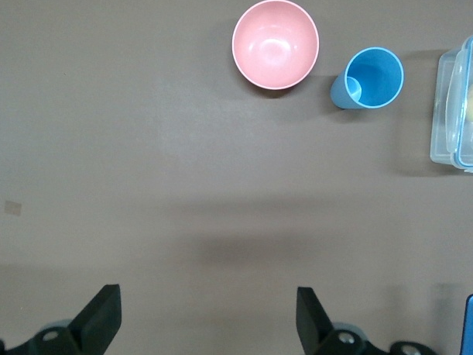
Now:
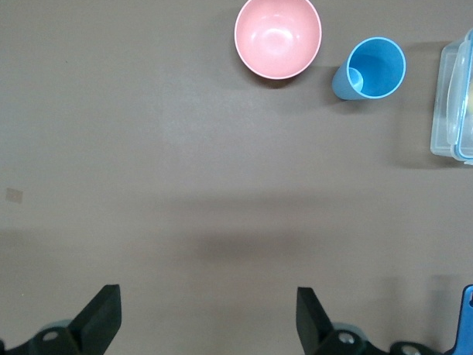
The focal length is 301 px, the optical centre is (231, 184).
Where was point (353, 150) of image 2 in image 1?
[352, 159]
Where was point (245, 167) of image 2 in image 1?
[244, 177]
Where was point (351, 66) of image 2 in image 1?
[349, 75]
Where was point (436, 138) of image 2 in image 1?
[435, 146]
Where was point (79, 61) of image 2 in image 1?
[78, 73]
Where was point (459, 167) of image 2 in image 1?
[459, 175]
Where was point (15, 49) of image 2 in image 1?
[14, 63]
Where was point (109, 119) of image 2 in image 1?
[108, 131]
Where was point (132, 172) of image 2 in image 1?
[131, 183]
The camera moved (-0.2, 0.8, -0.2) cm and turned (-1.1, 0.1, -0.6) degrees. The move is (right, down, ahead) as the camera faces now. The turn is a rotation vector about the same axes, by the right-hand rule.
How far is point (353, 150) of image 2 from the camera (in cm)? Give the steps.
Same point in image 1: (352, 159)
Lens distortion: small
Corrected for the turn = (352, 159) rotated by (1.1, -0.1, 0.6) degrees = (352, 154)
Disparity in y = 154 - 150 = 4 px, too small to triangulate
Estimated depth ≈ 53.6 cm
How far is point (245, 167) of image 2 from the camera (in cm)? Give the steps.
Same point in image 1: (244, 177)
Lens distortion: small
Corrected for the turn = (244, 177) rotated by (1.1, -0.1, 0.6) degrees = (244, 171)
Disparity in y = 171 - 167 = 4 px, too small to triangulate
Estimated depth ≈ 54.0 cm
